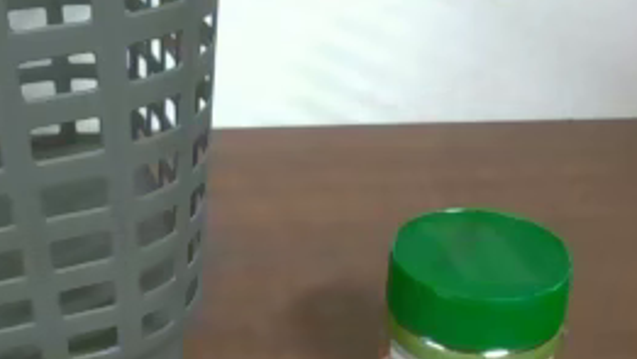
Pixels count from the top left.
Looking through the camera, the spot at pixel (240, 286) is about 43.2 centimeters away.
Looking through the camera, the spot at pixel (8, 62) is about 22.9 centimeters away.
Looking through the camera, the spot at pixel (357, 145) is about 60.0 centimeters away.
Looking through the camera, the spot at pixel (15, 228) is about 26.1 centimeters away.
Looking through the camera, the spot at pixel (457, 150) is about 59.7 centimeters away.
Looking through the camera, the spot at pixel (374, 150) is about 59.6 centimeters away.
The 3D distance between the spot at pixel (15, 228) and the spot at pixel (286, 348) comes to 16.7 centimeters.
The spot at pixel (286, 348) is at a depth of 38.7 centimeters.
